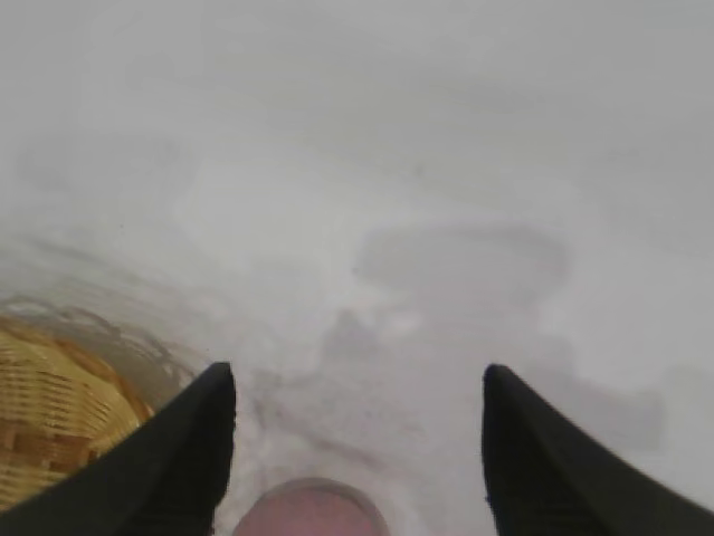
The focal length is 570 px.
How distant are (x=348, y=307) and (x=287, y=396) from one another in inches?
1.78

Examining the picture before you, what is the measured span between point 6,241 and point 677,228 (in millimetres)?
295

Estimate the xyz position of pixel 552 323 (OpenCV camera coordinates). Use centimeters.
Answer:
(7.7, 2.2, 22.7)

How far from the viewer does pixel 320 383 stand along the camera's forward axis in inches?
9.46

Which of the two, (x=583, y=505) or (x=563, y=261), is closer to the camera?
(x=583, y=505)

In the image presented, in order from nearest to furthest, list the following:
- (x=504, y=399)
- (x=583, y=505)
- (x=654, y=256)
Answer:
(x=583, y=505) < (x=504, y=399) < (x=654, y=256)

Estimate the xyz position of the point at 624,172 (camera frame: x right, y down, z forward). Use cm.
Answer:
(10.6, -3.8, 22.8)

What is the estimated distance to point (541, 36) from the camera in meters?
0.240

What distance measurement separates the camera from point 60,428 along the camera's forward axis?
0.817 ft

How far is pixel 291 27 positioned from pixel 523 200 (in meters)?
0.131

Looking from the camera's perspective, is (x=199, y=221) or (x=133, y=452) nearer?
(x=133, y=452)

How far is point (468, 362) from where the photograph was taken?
231 millimetres

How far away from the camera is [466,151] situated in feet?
0.789

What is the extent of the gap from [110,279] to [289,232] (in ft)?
0.283

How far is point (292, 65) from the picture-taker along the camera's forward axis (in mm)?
259

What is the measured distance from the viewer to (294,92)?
0.846 feet

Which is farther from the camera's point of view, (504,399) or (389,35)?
(389,35)

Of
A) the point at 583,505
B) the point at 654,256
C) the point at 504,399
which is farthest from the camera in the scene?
the point at 654,256

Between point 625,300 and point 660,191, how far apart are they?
45 mm

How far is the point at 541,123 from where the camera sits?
0.775 feet

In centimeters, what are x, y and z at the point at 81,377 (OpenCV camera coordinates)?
(-11.1, 4.4, 23.4)

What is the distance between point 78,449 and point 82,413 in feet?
0.052

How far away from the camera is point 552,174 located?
23.3cm
